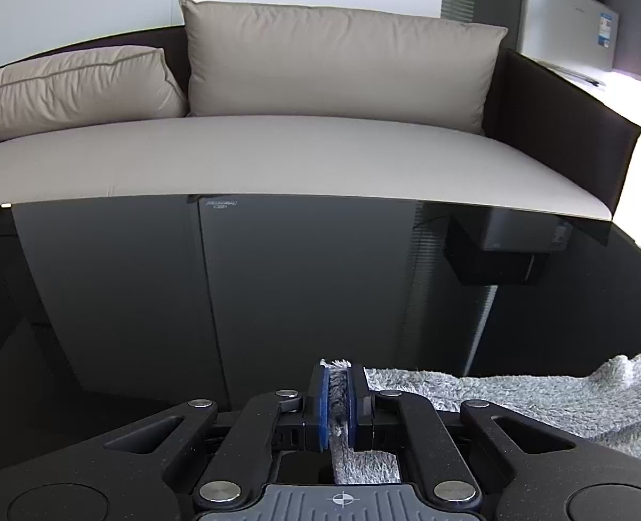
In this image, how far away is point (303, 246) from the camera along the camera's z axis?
0.375 meters

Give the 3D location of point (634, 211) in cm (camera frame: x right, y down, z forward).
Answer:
(121.1, -20.9, 118.8)

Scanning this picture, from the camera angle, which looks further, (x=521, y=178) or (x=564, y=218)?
(x=521, y=178)

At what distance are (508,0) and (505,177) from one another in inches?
38.88

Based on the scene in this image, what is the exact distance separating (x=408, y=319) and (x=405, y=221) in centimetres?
16.6

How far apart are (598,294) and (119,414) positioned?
16.46 inches

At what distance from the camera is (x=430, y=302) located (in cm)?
30.7

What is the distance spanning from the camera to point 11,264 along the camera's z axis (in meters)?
0.339

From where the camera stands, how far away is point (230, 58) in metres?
1.017

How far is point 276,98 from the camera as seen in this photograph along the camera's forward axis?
1075mm

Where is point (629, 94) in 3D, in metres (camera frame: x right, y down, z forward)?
(1.194, -0.678, 1.115)

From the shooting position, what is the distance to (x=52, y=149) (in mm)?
808

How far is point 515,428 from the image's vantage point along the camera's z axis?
0.082 m

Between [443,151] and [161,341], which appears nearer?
[161,341]

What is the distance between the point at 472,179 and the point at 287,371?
57.6 centimetres

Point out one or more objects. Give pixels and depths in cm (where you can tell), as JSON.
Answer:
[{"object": "fluffy grey towel", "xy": [545, 398], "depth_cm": 21.3}, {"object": "shiny black glass table", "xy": [198, 307]}]

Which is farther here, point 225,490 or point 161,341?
point 161,341

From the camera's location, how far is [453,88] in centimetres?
106.1
